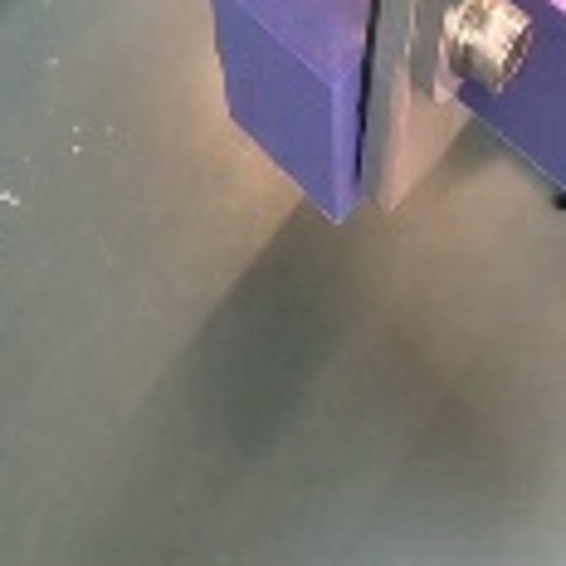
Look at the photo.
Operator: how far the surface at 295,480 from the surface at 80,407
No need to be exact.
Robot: About 3 in.
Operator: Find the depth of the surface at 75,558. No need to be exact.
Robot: About 9 in.
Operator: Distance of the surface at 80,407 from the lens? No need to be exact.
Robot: About 9 in.
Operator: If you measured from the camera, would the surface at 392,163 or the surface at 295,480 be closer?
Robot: The surface at 392,163.
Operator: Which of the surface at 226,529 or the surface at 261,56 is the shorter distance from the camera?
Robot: The surface at 261,56.
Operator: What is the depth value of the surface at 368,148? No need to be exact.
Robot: About 6 in.
